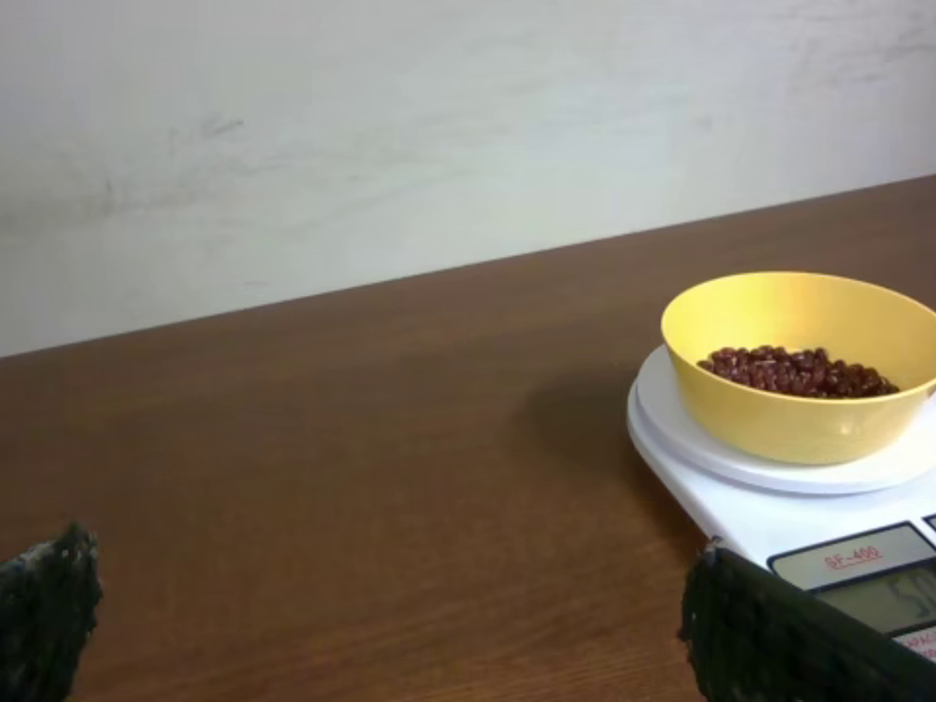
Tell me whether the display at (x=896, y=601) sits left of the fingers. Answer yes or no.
no
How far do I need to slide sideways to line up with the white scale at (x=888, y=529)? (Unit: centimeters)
Something like 21.1 cm right.
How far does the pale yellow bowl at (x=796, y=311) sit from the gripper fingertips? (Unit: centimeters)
The gap is 35.3 cm.
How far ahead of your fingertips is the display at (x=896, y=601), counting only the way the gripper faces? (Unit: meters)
About 0.107 m.
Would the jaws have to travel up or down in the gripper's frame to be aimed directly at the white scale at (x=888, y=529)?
Shift down.
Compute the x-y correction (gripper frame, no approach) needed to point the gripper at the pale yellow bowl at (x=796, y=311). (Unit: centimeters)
Go 22.7 cm right and 6.5 cm down.
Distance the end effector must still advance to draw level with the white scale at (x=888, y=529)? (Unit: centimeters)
Close to 13.9 cm.
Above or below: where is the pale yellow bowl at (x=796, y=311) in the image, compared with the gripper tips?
The pale yellow bowl at (x=796, y=311) appears above the gripper tips in the image.
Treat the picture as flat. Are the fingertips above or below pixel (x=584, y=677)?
In the picture, the fingertips are above pixel (x=584, y=677).
